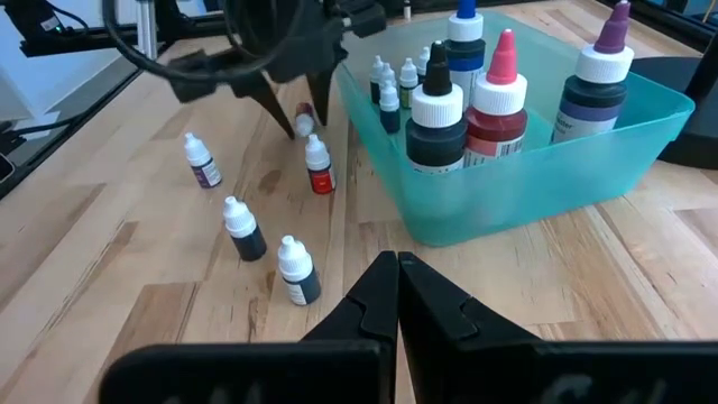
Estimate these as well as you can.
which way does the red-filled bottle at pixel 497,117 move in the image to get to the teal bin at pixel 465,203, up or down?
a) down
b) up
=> a) down
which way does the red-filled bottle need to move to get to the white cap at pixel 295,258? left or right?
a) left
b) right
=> a) left
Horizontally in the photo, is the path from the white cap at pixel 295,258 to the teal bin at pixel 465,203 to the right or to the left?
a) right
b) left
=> a) right
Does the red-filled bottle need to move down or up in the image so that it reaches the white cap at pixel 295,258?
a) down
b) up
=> a) down
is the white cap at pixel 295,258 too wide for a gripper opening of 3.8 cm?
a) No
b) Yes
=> a) No
